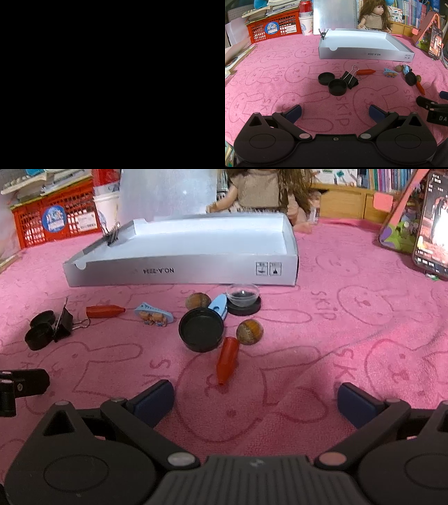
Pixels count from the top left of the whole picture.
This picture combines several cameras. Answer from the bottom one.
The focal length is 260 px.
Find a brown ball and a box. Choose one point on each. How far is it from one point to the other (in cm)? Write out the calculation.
Brown ball: pixel (249, 332), depth ≈ 19.3 cm
Box: pixel (191, 268), depth ≈ 26.7 cm
Difference across the image ≈ 9.1 cm
Depth difference = 26.7 - 19.3 = 7.4 cm
Straight-line distance = √(difference across the image² + depth difference²) = √(9.1² + 7.4²) = 11.7 cm
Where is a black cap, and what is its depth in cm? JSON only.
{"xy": [201, 329], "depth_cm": 19.2}
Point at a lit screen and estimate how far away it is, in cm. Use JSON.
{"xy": [442, 229], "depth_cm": 30.3}
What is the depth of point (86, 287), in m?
0.28
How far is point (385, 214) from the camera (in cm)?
52.9
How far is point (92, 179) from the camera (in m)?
0.42
